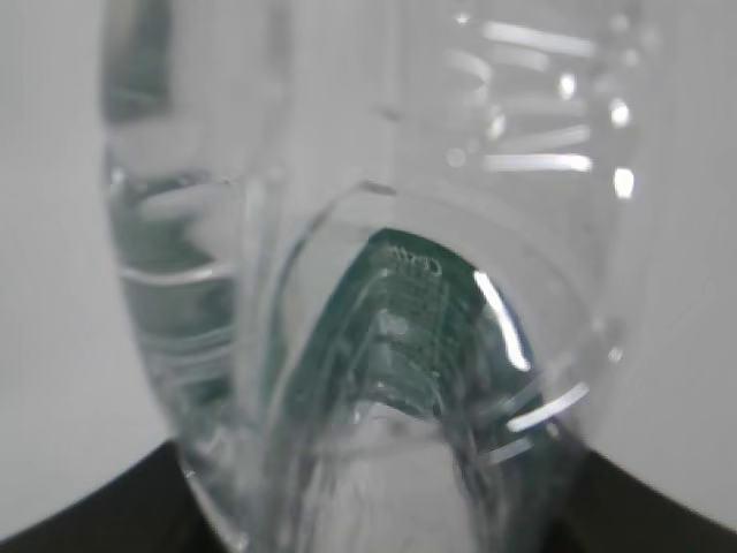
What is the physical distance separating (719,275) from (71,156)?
35.5cm

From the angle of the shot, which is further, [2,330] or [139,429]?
[139,429]

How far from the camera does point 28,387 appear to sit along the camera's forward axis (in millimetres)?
291

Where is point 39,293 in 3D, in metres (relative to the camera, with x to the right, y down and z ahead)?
(-0.170, 0.019, 0.292)

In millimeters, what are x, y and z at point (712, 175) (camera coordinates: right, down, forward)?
(185, -44, 310)

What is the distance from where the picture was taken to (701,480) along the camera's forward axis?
12.10 inches

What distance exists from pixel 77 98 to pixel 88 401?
17.7cm

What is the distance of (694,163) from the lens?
311 millimetres

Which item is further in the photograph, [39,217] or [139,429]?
[139,429]

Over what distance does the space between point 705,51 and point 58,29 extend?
0.340 m

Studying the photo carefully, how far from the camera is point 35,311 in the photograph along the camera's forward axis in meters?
0.291

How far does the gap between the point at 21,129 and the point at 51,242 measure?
60 millimetres

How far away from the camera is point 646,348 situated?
0.310m

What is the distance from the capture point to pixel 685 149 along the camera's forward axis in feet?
1.025

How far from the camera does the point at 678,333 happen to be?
30.9cm

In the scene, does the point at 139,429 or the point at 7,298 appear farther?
the point at 139,429

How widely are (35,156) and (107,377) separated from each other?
0.481ft

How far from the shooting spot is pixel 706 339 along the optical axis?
30.9 centimetres

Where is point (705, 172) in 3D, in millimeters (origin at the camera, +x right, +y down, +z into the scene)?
(182, -45, 310)

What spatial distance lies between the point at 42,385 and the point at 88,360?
4.0 centimetres

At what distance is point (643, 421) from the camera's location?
309 mm
